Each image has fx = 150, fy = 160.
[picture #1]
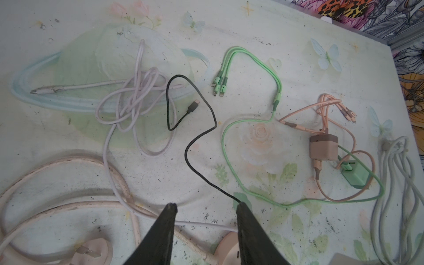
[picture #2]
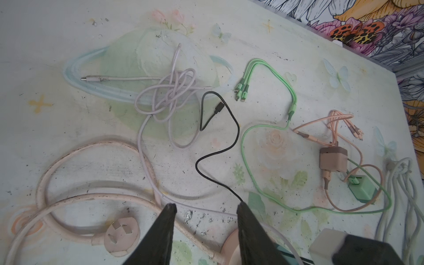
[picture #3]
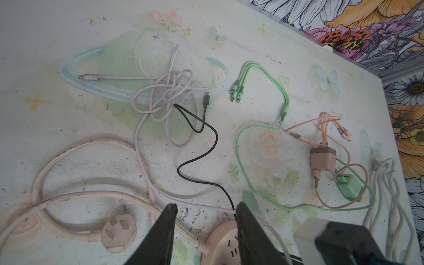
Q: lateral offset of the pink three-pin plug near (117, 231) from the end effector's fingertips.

105 mm to the left.

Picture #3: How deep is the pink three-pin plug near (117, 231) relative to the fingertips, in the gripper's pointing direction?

About 47 mm.

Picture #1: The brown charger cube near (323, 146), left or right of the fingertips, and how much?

232 mm to the right.

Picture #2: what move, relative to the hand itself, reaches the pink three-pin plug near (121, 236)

97 mm to the left, 96 mm down, 41 mm forward.

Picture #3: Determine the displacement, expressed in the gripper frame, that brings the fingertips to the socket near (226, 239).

30 mm to the right, 152 mm down, 68 mm forward.

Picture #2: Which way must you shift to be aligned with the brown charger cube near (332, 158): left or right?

Right.

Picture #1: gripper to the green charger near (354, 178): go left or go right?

Right.

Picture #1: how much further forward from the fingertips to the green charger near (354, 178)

About 173 mm.

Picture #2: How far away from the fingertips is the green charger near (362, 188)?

About 422 mm.

